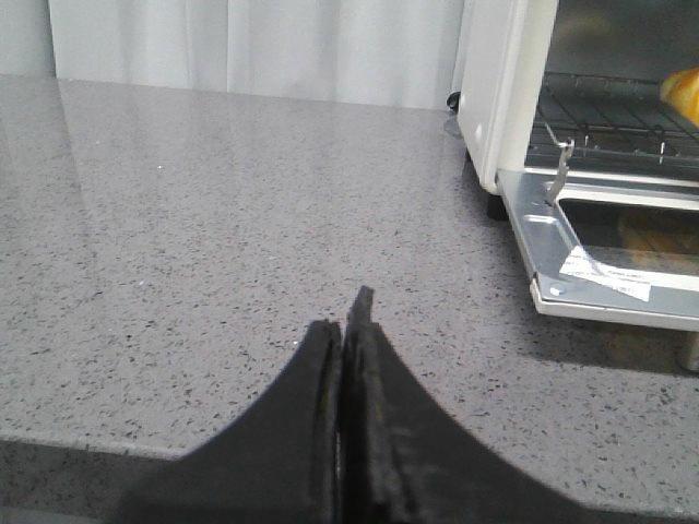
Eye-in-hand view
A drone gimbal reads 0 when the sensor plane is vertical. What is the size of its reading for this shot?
28 degrees
